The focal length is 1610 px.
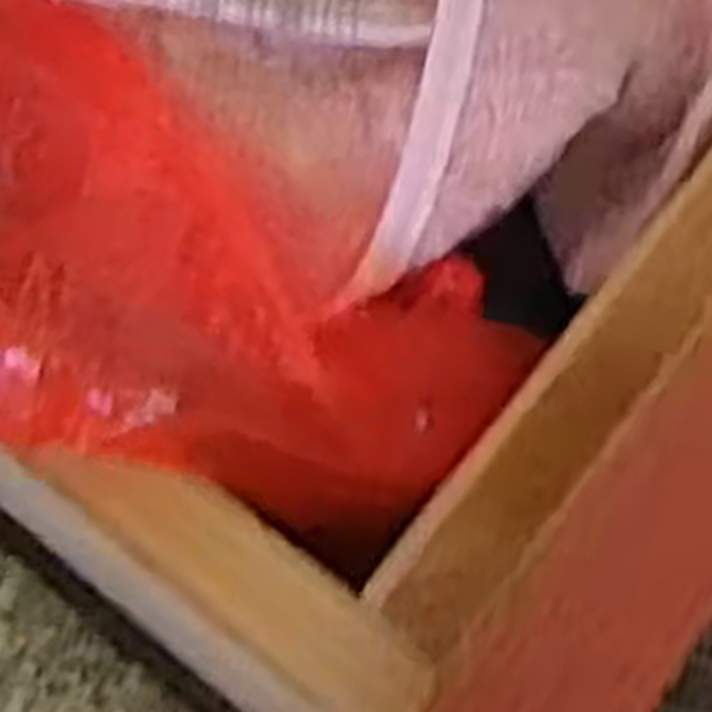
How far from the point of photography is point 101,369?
23.2 cm

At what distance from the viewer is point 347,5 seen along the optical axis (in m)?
0.255

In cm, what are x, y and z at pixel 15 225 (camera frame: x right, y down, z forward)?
(-5.0, -1.9, 23.2)

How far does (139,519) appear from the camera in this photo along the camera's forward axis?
24.9cm

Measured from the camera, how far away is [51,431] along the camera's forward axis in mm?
235

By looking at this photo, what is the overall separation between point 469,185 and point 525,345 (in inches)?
1.26

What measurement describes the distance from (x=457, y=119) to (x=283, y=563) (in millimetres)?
74

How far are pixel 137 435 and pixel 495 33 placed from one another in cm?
8.4

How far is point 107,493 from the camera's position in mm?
249

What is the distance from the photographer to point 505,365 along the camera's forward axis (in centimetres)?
26.9

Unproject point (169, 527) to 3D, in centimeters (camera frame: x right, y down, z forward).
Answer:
(-2.9, 2.6, 24.9)

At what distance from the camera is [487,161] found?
0.835ft

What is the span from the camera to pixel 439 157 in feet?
0.825

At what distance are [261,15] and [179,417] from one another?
0.217ft

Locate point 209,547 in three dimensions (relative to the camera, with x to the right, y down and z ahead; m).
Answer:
(-0.023, 0.029, 0.250)

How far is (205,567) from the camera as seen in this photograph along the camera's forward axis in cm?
24.9

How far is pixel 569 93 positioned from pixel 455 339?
0.044 meters
